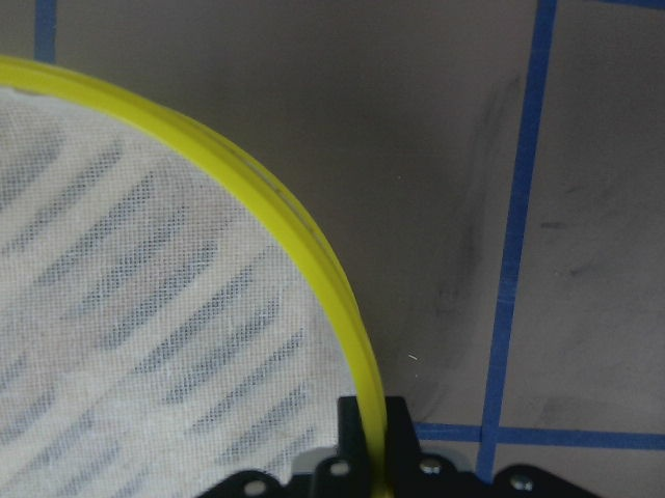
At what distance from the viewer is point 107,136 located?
139 mm

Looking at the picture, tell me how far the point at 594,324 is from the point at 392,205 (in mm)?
129

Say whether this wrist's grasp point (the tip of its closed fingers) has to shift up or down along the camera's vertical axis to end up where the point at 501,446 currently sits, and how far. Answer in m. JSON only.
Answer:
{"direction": "down", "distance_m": 0.053}

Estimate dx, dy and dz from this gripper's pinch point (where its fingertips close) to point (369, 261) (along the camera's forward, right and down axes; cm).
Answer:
(9.0, 0.5, -5.2)

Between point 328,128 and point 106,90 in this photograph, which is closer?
point 106,90

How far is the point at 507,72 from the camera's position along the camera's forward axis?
23.9 cm

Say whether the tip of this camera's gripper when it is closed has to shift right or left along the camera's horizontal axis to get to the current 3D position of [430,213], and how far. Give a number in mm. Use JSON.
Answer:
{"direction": "right", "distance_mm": 37}

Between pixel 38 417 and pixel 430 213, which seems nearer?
pixel 38 417

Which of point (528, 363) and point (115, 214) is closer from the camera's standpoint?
point (115, 214)

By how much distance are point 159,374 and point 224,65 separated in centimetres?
15.0

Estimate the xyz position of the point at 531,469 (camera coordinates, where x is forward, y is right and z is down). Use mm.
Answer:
(106, 43, 50)

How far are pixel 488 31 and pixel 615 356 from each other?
0.612 feet

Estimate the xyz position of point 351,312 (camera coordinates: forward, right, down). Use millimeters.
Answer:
(100, 3, 14)

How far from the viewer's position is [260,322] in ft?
0.500

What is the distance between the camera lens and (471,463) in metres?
0.269

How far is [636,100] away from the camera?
0.244m

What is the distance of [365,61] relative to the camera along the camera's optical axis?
235 mm

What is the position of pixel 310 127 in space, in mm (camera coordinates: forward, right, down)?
(239, -14, -59)

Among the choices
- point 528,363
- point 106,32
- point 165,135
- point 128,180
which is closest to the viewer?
point 165,135

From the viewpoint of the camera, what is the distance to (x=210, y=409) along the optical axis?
157 millimetres

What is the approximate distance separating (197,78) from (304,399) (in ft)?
0.535

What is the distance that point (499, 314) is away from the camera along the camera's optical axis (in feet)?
0.844

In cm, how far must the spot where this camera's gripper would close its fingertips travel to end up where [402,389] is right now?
10.6

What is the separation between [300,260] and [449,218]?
167mm

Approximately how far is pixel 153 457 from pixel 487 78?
22.0cm

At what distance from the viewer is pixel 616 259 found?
25.6 centimetres

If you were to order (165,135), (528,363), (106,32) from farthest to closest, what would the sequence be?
(528,363)
(106,32)
(165,135)
